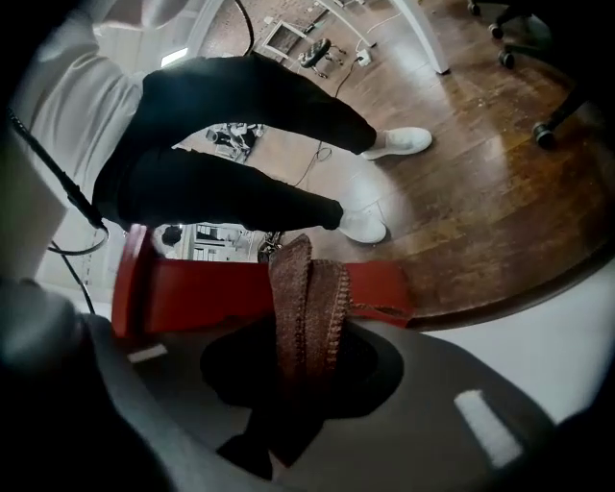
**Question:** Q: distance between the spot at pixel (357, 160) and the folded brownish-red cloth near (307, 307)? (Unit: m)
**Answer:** 0.694 metres.

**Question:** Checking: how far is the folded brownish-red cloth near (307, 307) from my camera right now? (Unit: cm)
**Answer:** 8.0 centimetres.

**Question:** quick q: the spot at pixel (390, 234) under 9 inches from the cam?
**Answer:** No.

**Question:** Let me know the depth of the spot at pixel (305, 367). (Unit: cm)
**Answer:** 6.8 centimetres.

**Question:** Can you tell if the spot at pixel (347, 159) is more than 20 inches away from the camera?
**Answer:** Yes.

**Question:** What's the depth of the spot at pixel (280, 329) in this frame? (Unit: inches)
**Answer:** 3.0 inches.

